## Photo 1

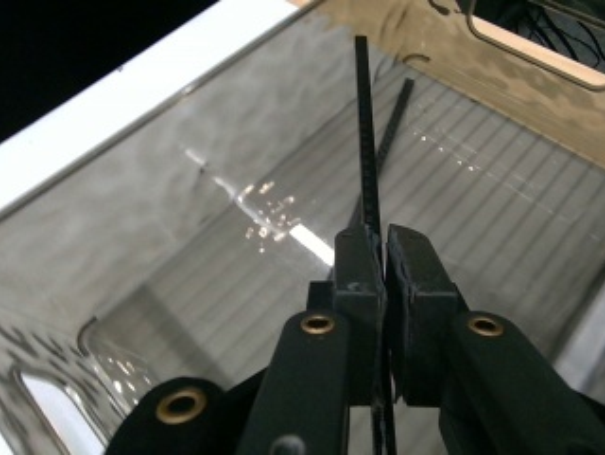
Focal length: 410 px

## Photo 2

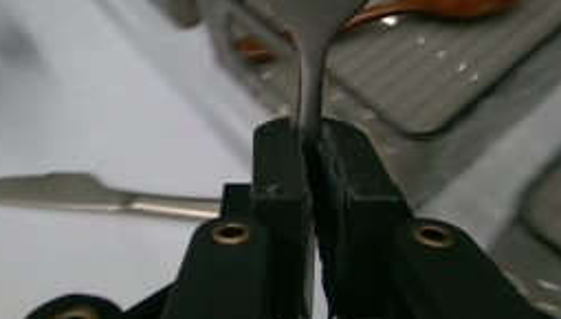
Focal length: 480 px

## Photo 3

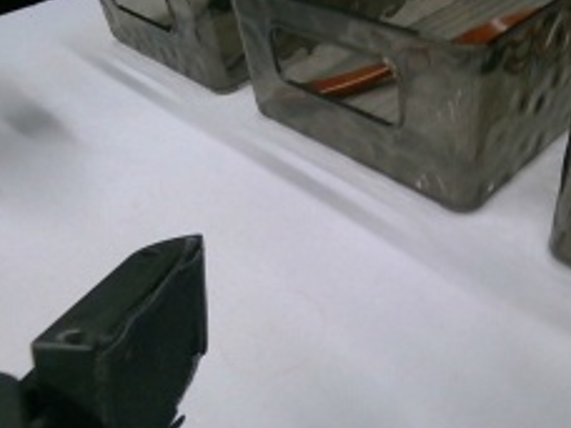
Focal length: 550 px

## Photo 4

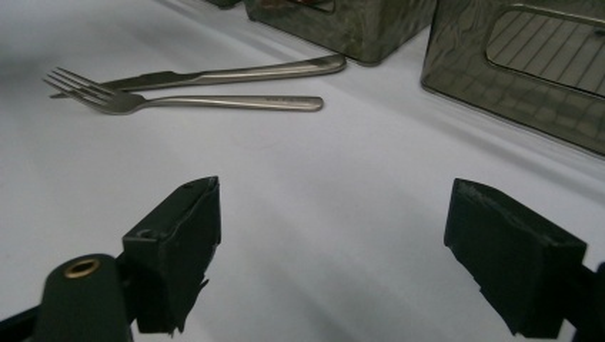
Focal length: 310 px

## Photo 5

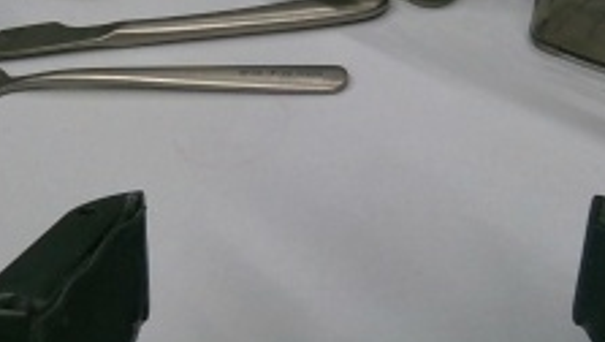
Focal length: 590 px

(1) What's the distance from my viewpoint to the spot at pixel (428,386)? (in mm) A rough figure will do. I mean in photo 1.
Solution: about 71mm
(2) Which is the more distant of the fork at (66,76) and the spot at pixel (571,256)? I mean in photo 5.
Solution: the fork at (66,76)
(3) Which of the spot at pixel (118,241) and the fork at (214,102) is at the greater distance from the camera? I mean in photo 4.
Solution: the fork at (214,102)
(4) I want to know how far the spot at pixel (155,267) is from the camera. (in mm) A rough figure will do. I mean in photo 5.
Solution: about 163mm
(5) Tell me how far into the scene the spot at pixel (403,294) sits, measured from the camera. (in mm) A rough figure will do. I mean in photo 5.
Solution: about 148mm
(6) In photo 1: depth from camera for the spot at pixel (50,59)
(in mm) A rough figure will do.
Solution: about 318mm
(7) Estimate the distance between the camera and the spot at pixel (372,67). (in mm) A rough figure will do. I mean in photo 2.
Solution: about 276mm
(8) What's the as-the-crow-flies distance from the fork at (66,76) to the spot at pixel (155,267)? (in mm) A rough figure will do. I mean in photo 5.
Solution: about 99mm
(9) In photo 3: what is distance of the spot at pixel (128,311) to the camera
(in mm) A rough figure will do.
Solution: about 71mm
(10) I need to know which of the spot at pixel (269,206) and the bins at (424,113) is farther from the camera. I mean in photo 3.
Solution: the spot at pixel (269,206)
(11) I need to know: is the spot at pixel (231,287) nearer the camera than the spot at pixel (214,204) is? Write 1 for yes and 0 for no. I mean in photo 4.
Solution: 0
